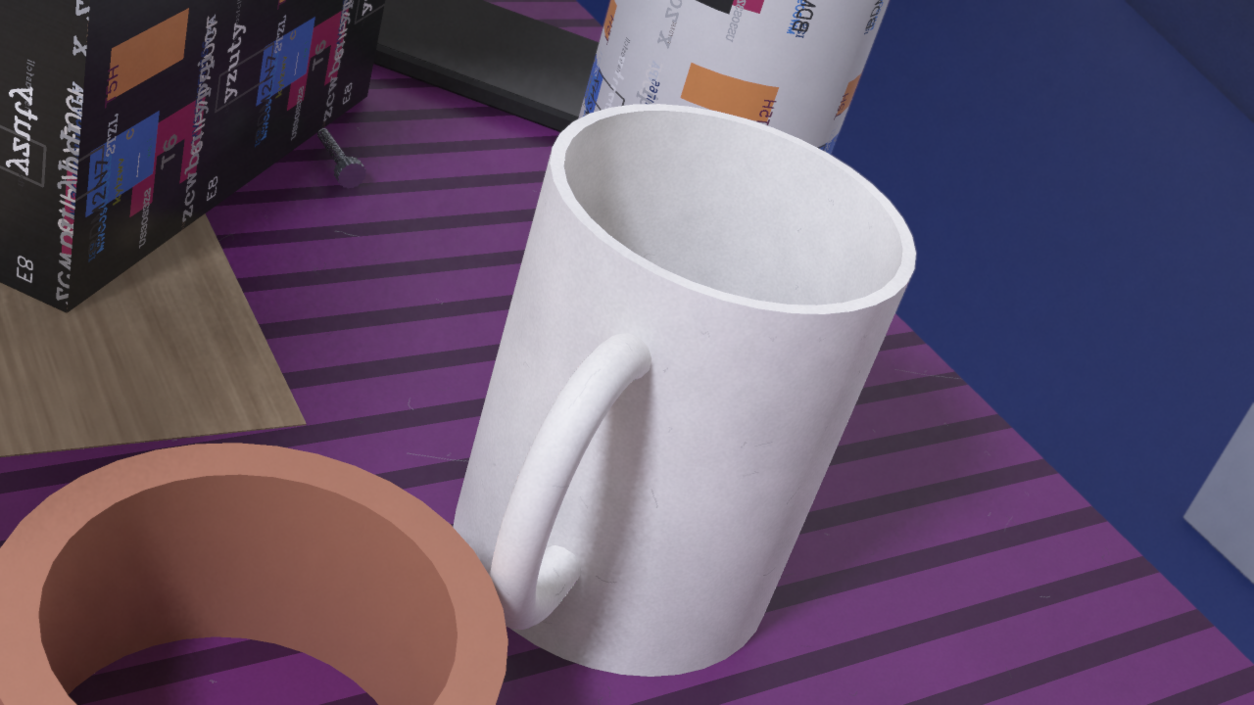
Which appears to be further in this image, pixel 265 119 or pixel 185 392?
pixel 265 119

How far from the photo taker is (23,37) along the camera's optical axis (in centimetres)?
38.9

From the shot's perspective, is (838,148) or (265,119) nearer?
(265,119)

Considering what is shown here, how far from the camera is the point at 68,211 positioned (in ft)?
1.349

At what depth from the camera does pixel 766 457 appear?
0.343 metres

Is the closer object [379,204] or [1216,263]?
[379,204]

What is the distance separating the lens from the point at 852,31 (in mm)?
480

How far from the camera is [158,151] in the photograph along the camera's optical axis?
43.9 centimetres

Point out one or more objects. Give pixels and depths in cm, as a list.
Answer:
- mug (694, 371): 32.6 cm

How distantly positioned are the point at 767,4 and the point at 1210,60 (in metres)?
3.157

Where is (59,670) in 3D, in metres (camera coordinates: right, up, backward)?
(-0.114, -0.064, -0.322)

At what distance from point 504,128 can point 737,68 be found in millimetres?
126

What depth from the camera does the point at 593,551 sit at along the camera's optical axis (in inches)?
14.07

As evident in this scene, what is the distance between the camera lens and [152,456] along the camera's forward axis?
0.325 metres

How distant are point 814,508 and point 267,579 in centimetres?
16.4

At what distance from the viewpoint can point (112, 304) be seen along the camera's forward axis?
438 mm

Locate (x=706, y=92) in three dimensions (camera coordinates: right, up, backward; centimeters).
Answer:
(2.4, 7.8, -48.2)

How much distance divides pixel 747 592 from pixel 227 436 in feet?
0.452
